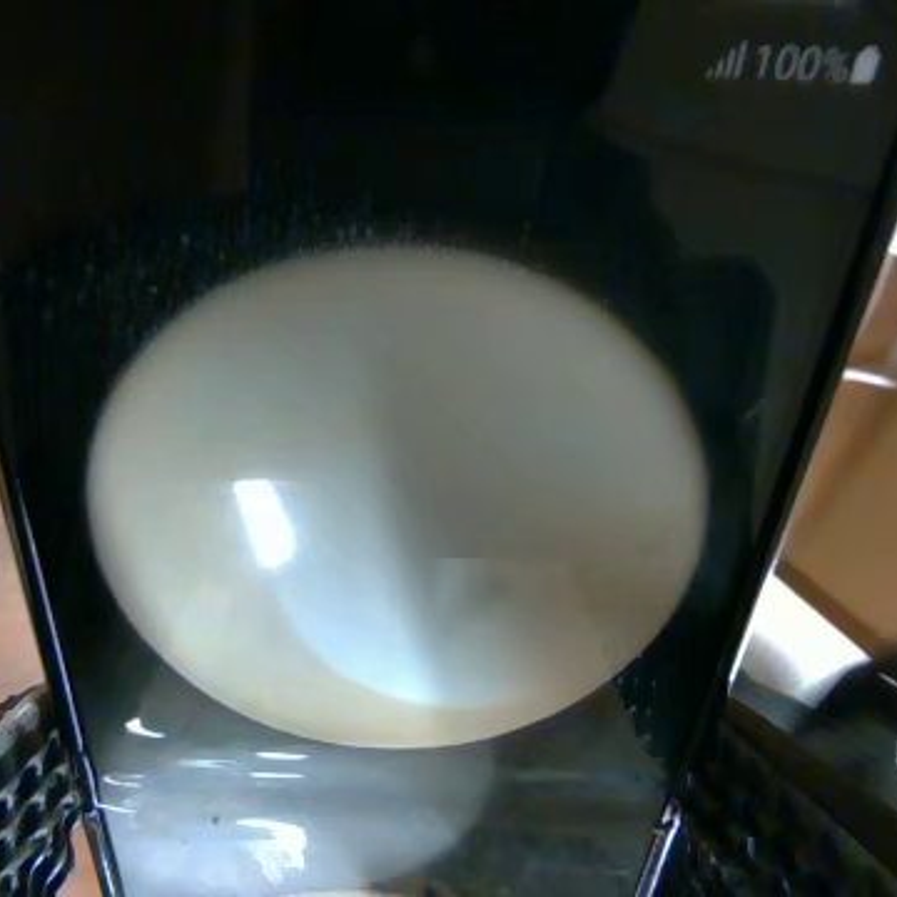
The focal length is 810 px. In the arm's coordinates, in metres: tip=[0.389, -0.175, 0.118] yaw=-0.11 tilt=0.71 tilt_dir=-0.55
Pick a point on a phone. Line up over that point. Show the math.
Phone: at (649, 148)
Spot straight below the gripper: (389, 735)
Error right in the picture ≈ 0.022 m
Error up in the picture ≈ 0.065 m
Picture right, in the arm's axes = (cos(yaw), sin(yaw)) = (cos(-0.11), sin(-0.11)) = (0.994, -0.110)
Picture up, in the arm's axes = (-sin(yaw), cos(yaw)) = (0.110, 0.994)
Move = error right × picture right + error up × picture up = 0.022 × (0.994, -0.110) + 0.065 × (0.110, 0.994) = (0.029, 0.062) m
Target = tip + move = (0.389, -0.175) + (0.029, 0.062) = (0.418, -0.113) m
Distance to move = √(0.029² + 0.062²) = 0.068 m
Lined up already (within 0.02 m)? 0.068 ≥ 0.02, so no
